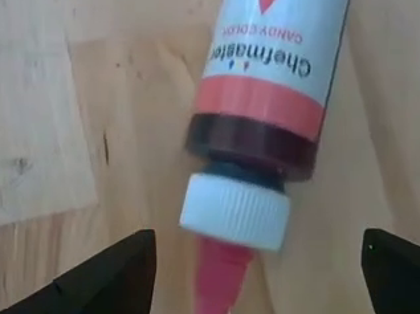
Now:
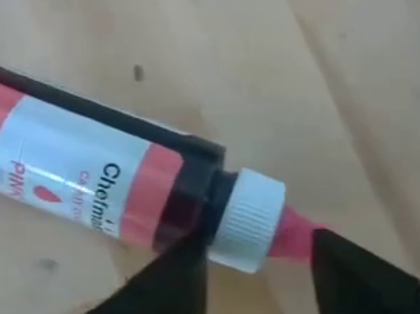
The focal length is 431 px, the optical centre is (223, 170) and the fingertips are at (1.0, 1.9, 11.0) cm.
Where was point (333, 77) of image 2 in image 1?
[353, 24]
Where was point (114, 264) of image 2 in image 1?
[93, 174]
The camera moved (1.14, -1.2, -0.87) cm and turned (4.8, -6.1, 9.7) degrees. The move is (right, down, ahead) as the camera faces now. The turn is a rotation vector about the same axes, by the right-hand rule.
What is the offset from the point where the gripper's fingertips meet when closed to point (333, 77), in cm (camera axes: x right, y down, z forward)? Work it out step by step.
Match in image 1: (353, 24)
Lens distortion: small
Without the rotation = (353, 24) rotated by (-4.8, 6.1, -9.7) degrees = (376, 35)
Disparity in x = 376 − 333 = 43 px
Pixels from centre = 376 − 223 = 153 px
Depth = (focal length × move right − pixels from centre × move ahead) / disparity = (431 × 1.14 − 153 × (-0.87)) / 43 = (491.34 − (-133.11)) / 43 = 624.45 / 43 = 14.5 cm
Right of the camera = (x − centre x) × depth / focal length = (333 − 223) × 14.5 / 431 = 3.7 cm
Down from the camera = (y − centre y) × depth / focal length = (77 − 170) × 14.5 / 431 = -3.1 cm
From the fingertips = (right, down, depth) − fingertips = (3.7, -3.1, 14.5) − (1.0, 1.9, 11.0) = (2.7, -5.0, 3.5) cm
Between the fingers? no
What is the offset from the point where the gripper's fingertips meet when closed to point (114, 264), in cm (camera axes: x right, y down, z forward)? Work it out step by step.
Match in image 1: (93, 174)
Lens distortion: small
Without the rotation = (93, 174) rotated by (-4.8, 6.1, -9.7) degrees = (146, 227)
Disparity in y = 227 − 264 = -37 px
Pixels from centre = 227 − 170 = 57 px
Depth = (focal length × move down − pixels from centre × move ahead) / disparity = (431 × (-1.2) − 57 × (-0.87)) / (-37) = (-517.2 − (-49.59)) / (-37) = -467.61 / (-37) = 12.6 cm
Right of the camera = (x − centre x) × depth / focal length = (114 − 223) × 12.6 / 431 = -3.2 cm
Down from the camera = (y − centre y) × depth / focal length = (264 − 170) × 12.6 / 431 = 2.7 cm
From the fingertips = (right, down, depth) − fingertips = (-3.2, 2.7, 12.6) − (1.0, 1.9, 11.0) = (-4.2, 0.8, 1.6) cm
Between the fingers? maybe
